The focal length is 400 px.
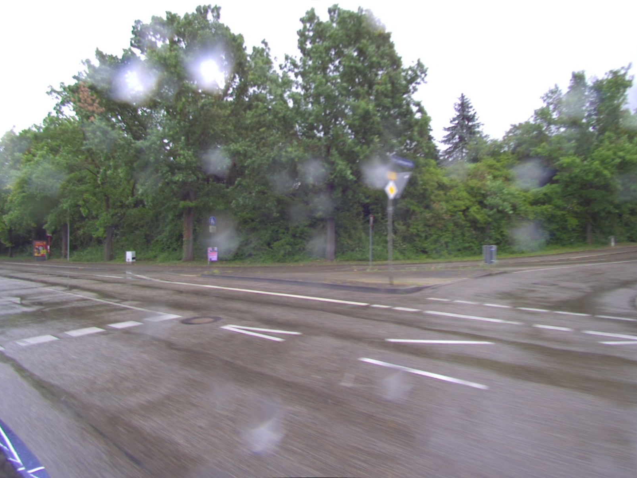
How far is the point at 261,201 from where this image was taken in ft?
94.8

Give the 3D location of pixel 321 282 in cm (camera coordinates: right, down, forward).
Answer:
(11, 139, 1312)

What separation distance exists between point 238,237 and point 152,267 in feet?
22.1

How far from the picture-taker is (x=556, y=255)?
90.0 ft

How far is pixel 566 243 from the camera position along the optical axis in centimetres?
3060

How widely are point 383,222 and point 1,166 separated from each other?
1733 inches

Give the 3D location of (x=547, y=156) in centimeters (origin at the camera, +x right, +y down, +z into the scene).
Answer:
(1714, -601, 2972)

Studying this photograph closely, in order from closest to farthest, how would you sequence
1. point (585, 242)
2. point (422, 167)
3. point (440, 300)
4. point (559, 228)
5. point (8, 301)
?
point (440, 300) < point (8, 301) < point (422, 167) < point (559, 228) < point (585, 242)

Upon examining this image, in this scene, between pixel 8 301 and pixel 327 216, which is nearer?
pixel 8 301

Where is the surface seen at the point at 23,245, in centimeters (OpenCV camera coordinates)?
(-4590, 93, 6169)

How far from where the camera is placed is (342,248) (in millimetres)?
26781

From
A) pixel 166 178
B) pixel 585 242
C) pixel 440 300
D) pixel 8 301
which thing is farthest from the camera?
pixel 585 242

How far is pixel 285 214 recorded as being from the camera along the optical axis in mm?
28938

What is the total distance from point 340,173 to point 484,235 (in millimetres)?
13209

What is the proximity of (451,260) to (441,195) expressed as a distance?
4872mm

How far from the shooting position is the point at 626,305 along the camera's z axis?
9.28 metres

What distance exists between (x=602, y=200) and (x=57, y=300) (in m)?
34.1

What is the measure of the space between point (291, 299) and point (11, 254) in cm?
6321

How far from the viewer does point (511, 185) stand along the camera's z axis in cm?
3175

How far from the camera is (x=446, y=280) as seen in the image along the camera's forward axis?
1444 centimetres

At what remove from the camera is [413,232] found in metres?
26.4

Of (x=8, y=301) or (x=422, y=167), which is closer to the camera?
(x=8, y=301)

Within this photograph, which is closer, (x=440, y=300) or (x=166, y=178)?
(x=440, y=300)
